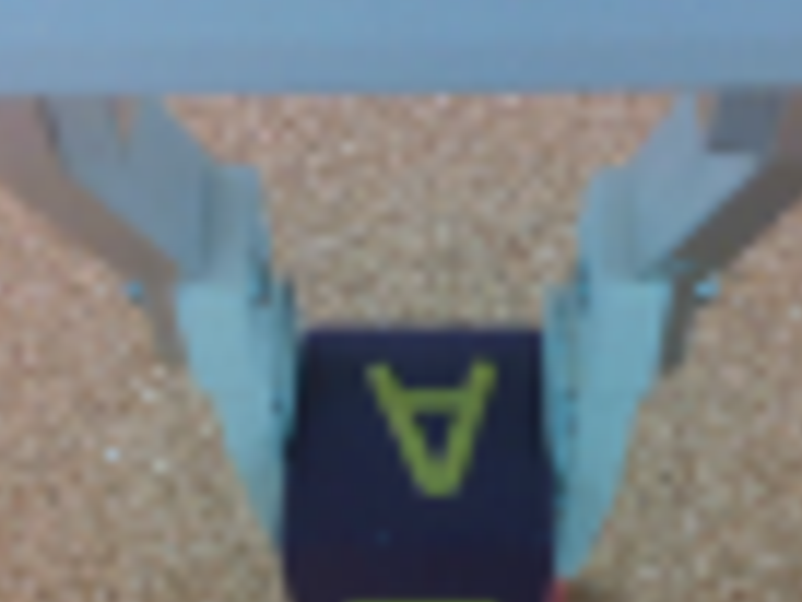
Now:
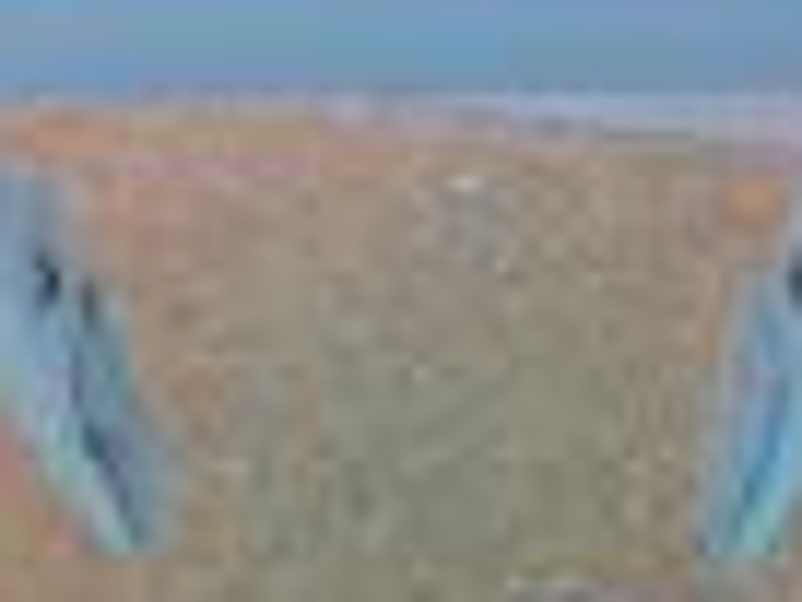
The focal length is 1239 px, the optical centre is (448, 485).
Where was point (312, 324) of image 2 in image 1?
[188, 120]
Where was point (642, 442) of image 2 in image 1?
[553, 220]
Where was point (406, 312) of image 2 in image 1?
[293, 101]
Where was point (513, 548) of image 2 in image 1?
hidden
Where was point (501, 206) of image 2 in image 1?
out of view
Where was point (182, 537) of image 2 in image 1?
[35, 351]
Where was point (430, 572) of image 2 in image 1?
hidden
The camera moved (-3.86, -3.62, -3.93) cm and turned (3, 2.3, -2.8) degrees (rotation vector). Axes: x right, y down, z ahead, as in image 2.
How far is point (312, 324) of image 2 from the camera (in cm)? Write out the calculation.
In image 1: (188, 120)
Lens distortion: small
Corrected for the turn = (188, 120) rotated by (-3, -2.3, 2.8) degrees = (156, 173)
Shift in x = 156 - 312 = -156 px
Pixels from centre = 156 - 448 = -292 px
Depth = (focal length × move right - pixels from centre × move ahead) / shift = (1239 × (-3.86) - (-292) × (-3.93)) / (-156) = (-4782.54 - 1147.56) / (-156) = -5930.1 / (-156) = 38.0 cm
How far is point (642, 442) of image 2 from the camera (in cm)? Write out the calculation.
In image 1: (553, 220)
Lens distortion: small
Corrected for the turn = (553, 220) rotated by (-3, -2.3, 2.8) degrees = (513, 292)
Shift in y = 292 - 442 = -150 px
Pixels from centre = 292 - 485 = -193 px
Depth = (focal length × move down - pixels from centre × move ahead) / shift = (1239 × (-3.62) - (-193) × (-3.93)) / (-150) = (-4485.18 - 758.49) / (-150) = -5243.67 / (-150) = 35.0 cm
